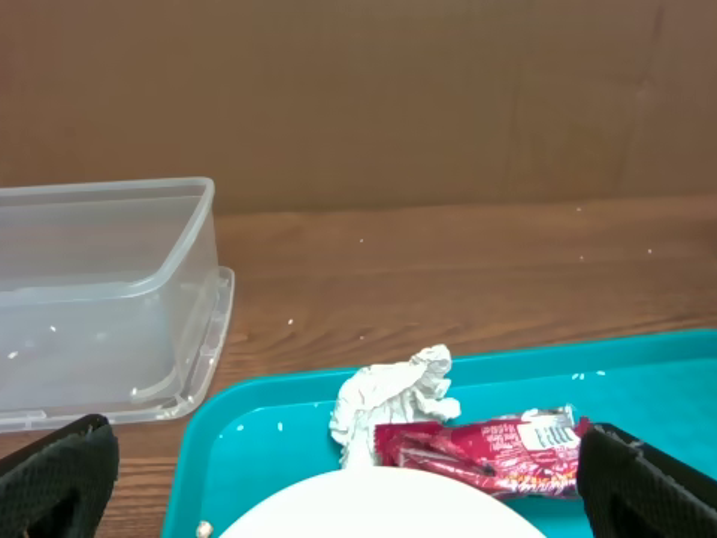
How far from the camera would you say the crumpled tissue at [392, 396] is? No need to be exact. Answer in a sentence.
The range from the camera to the crumpled tissue at [392, 396] is 29 centimeters.
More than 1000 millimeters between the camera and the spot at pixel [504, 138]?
no
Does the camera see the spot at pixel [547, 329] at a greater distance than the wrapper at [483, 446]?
yes
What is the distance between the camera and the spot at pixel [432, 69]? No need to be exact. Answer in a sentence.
The spot at pixel [432, 69] lies at roughly 54 centimeters from the camera.
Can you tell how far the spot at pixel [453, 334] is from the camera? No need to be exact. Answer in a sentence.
Looking through the camera, the spot at pixel [453, 334] is about 39 centimeters away.
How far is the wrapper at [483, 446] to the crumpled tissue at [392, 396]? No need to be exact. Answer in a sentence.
The direct distance between the wrapper at [483, 446] and the crumpled tissue at [392, 396] works out to 6 centimeters.
